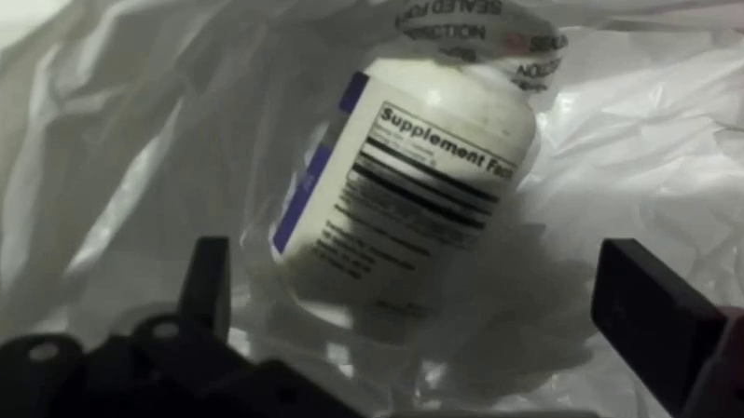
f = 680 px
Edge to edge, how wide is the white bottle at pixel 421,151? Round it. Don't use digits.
Four centimetres.
